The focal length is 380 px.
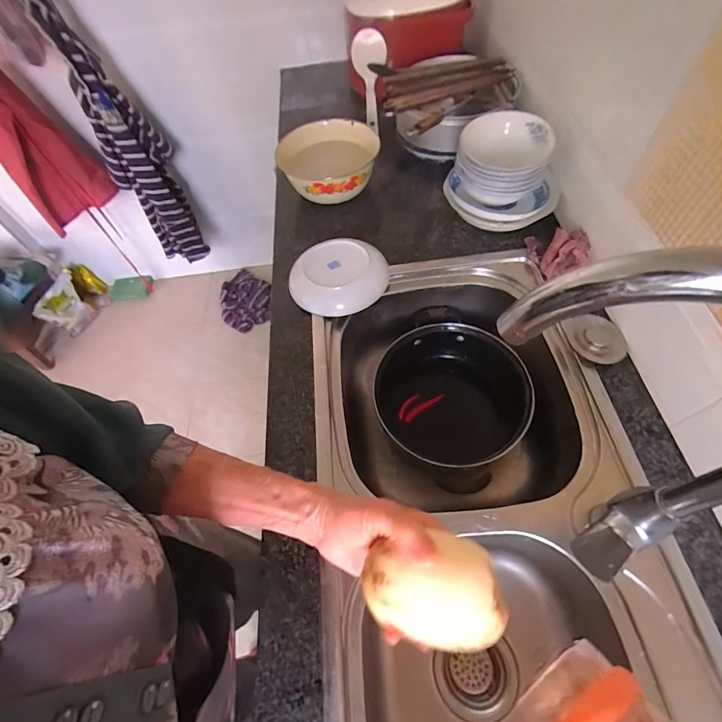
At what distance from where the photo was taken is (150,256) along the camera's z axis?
1.600 m

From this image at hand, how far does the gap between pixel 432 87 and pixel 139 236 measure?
1.263 m

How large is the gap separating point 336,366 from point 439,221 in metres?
0.361

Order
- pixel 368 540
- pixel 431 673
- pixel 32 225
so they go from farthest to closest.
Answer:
pixel 32 225, pixel 431 673, pixel 368 540

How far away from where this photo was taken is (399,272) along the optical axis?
68.1cm

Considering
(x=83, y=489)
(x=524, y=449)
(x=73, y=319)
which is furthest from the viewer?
(x=73, y=319)

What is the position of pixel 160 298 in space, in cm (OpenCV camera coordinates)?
(-85.6, -26.5, 163.0)

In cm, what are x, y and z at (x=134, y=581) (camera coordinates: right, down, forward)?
(-12.5, 12.2, 21.0)

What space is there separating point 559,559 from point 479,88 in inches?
35.03

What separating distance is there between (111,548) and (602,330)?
0.622 m

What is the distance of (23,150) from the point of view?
3.544ft

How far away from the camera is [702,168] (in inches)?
16.32

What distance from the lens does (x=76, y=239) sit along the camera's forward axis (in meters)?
1.468

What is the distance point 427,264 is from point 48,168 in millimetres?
1191

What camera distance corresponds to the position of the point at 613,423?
519mm

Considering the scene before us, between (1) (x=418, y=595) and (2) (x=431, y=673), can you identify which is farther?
(2) (x=431, y=673)

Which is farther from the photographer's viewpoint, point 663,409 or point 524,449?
point 524,449

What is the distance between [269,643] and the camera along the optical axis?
41.9 centimetres

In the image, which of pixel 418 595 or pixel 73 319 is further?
pixel 73 319

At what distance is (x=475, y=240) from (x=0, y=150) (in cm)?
130.4

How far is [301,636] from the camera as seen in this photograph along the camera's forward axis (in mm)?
419

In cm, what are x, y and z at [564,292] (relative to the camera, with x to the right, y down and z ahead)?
(10.7, -3.6, 20.0)

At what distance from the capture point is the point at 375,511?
274 millimetres
